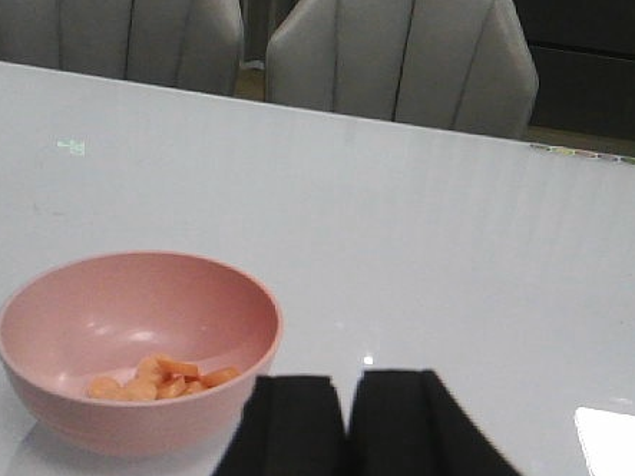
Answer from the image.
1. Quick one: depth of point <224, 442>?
35.4 cm
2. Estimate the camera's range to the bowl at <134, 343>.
40.5 cm
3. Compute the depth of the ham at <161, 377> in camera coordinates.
37.6 cm
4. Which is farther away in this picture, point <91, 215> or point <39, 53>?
point <39, 53>
